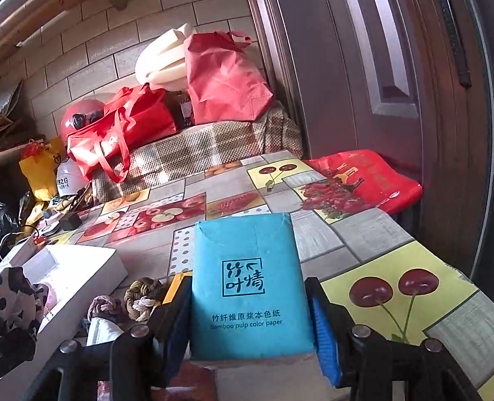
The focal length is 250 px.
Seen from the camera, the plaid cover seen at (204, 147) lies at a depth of 80 cm.
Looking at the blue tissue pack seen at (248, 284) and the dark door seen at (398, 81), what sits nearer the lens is the blue tissue pack.
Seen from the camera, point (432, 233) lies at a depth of 34 cm.
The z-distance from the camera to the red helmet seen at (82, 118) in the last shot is 82 cm.
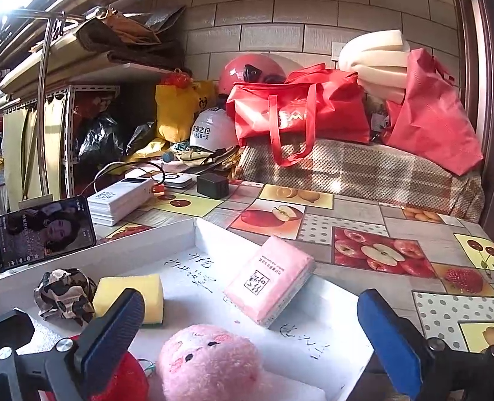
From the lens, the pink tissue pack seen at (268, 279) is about 20 cm away.
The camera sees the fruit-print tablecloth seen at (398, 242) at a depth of 37 cm.
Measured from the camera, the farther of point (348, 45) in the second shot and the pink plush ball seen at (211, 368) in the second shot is point (348, 45) in the second shot.
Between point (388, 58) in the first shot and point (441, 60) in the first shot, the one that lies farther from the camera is point (388, 58) in the first shot.
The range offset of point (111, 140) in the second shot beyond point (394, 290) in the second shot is 64 cm.
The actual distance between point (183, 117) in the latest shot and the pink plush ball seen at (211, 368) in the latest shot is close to 90 cm.
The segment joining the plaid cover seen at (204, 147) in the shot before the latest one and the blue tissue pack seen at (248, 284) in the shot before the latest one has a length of 73 cm.
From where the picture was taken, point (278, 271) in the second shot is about 21 cm away.
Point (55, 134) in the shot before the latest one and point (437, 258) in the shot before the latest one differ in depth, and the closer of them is point (437, 258) in the shot before the latest one.
